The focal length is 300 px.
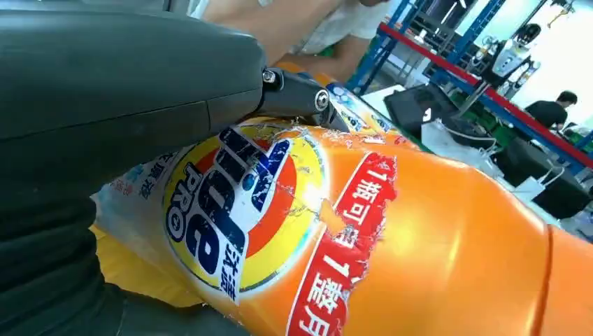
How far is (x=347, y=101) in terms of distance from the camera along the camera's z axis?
482 mm

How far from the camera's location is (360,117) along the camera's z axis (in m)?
0.453

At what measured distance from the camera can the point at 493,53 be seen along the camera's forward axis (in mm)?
3512
